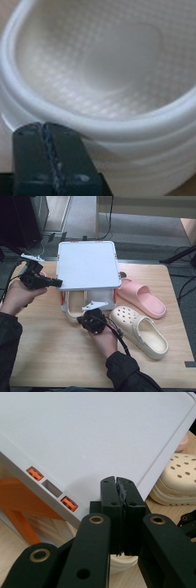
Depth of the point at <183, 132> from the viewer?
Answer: Approximately 0.111 m.
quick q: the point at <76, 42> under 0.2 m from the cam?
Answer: Yes.
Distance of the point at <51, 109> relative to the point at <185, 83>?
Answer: Approximately 0.057 m.
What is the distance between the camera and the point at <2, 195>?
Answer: Approximately 0.084 m.
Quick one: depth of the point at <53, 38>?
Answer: Approximately 0.161 m.
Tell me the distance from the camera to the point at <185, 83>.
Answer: Approximately 0.144 m.
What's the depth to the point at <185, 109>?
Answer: Approximately 0.105 m.
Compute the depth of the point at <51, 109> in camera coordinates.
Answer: Approximately 0.110 m.
